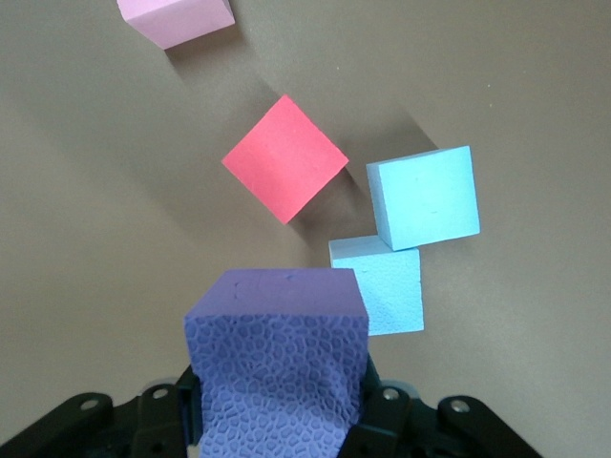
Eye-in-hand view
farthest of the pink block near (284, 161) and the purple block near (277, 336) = pink block
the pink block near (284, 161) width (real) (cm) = 5.9
